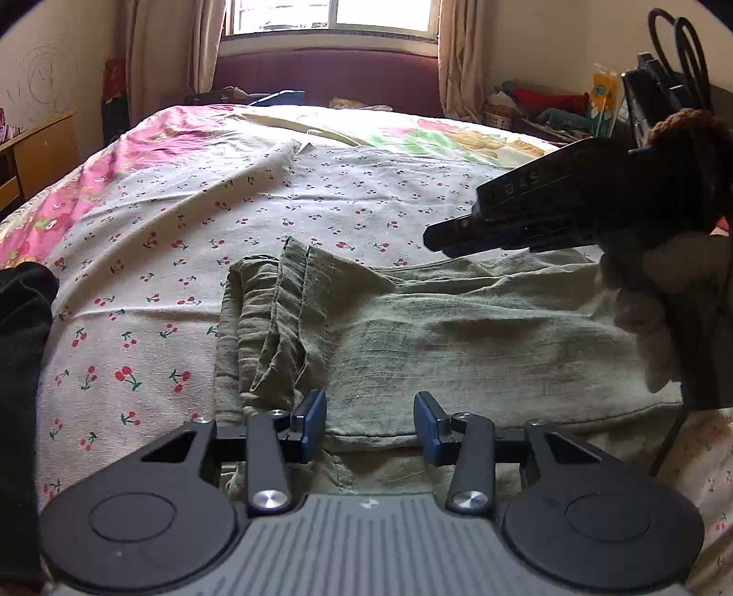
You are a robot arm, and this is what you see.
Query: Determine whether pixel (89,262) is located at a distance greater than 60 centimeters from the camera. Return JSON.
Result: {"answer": false}
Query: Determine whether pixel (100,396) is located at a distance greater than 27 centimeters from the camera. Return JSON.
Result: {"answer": false}
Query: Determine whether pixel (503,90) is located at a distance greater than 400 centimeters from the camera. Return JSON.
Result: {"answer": false}
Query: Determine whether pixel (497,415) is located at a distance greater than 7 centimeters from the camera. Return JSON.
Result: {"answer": true}
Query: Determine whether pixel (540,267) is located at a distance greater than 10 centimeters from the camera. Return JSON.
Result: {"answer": true}
